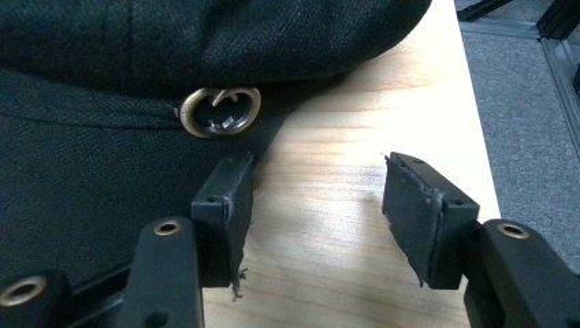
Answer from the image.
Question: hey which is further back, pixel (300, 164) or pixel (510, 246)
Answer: Pixel (300, 164)

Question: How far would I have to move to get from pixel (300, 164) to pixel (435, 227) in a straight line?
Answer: 65 millimetres

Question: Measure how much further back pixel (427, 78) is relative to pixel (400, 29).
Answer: 55 millimetres

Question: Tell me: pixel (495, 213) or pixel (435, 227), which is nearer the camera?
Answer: Pixel (435, 227)

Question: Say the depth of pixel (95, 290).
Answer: 60 millimetres

